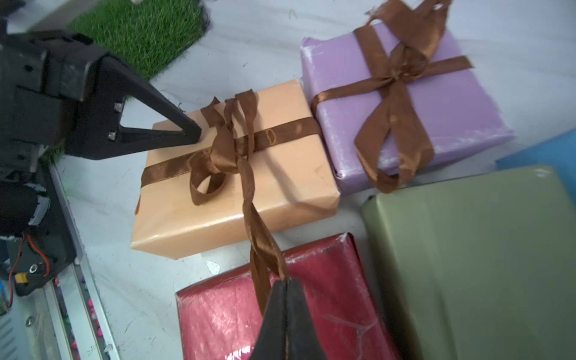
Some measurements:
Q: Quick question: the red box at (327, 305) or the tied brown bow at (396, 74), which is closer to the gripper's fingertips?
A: the red box
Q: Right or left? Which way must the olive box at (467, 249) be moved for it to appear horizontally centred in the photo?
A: left
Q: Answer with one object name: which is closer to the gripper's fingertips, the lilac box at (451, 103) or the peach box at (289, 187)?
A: the peach box
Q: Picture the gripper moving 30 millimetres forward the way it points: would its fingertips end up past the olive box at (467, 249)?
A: no
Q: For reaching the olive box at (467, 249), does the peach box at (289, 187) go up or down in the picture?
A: down
